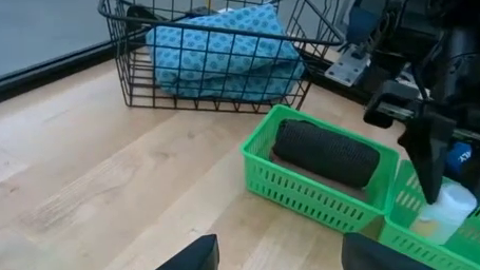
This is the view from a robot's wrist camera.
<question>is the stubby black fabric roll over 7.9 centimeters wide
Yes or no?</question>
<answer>No</answer>
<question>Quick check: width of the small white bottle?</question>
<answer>About 2.8 centimeters across.</answer>
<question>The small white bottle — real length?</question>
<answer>Looks like 5.8 centimeters.</answer>
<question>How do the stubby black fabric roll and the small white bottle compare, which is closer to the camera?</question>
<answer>The small white bottle is closest.</answer>
